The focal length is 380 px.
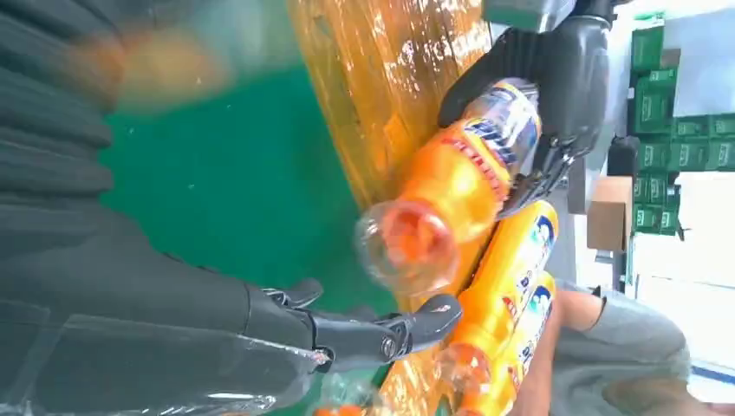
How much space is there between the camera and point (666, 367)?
0.696m

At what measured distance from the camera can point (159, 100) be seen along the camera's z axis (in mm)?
188

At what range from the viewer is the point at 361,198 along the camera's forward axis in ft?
1.047

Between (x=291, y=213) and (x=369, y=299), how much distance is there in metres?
0.127

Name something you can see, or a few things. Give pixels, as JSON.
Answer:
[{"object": "held bottle", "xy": [451, 191]}]

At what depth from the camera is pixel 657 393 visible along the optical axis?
70.0cm

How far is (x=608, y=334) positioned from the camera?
71.8 cm

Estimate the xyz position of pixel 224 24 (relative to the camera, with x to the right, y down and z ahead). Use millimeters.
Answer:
(-81, -105, 209)

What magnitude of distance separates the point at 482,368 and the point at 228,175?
32.2 centimetres

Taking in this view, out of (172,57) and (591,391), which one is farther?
(591,391)

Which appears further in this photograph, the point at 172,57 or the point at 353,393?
the point at 353,393

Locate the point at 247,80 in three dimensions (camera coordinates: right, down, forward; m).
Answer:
(-0.073, -0.079, 0.224)

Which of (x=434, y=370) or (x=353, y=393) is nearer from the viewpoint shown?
(x=353, y=393)

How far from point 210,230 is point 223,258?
2.0 centimetres

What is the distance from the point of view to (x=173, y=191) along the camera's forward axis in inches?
7.81

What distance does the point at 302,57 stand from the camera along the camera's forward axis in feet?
0.832

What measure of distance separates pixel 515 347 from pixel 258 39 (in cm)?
47.6

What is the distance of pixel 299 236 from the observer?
0.886 ft
